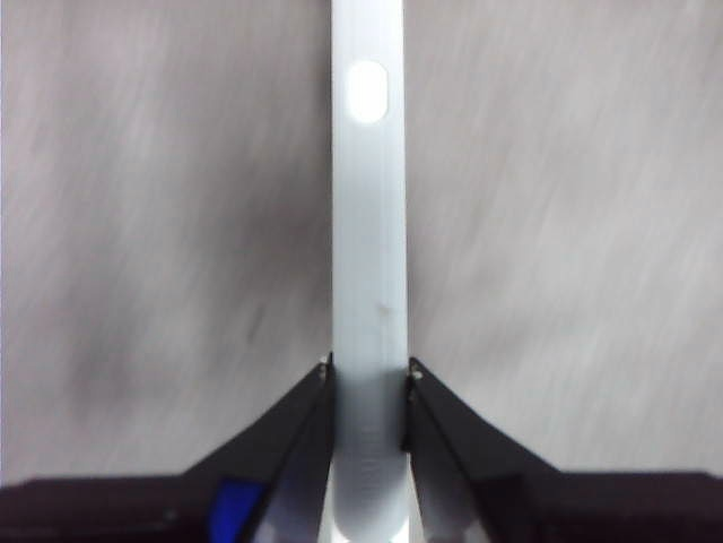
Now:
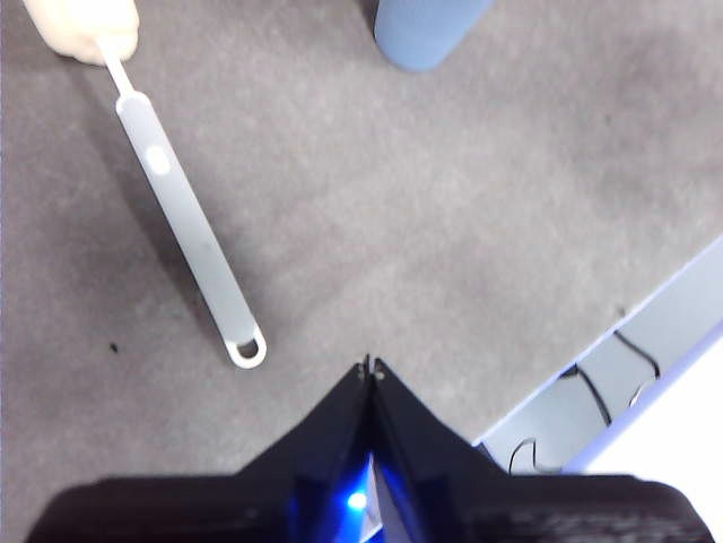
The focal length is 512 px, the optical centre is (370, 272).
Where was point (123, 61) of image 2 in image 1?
out of view
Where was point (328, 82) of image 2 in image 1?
[591, 72]
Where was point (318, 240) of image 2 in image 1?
[525, 257]
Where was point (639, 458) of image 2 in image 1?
out of view
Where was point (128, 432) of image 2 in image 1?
[253, 408]
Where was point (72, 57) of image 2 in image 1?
out of view
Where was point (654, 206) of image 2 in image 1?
out of view
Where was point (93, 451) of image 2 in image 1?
[212, 415]
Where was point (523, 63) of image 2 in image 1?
out of view
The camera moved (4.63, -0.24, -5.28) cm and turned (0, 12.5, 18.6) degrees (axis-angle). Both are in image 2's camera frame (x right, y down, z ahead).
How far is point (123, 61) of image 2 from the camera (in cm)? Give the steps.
Match in image 1: out of view, so can't triangulate
Depth ≈ 31.7 cm
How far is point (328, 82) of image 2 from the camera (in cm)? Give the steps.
Match in image 1: (591, 72)
Lens distortion: small
Corrected for the turn = (591, 72) rotated by (0, -12.5, -18.6) degrees = (400, 43)
Shift in x = 400 - 328 = 72 px
Pixels from centre = 400 - 370 = 30 px
Depth = (focal length · move right - pixels from centre · move ahead) / shift = (512 · 4.63 - 30 · (-5.28)) / 72 = (2370.56 - (-158.4)) / 72 = 2528.96 / 72 = 35.1 cm
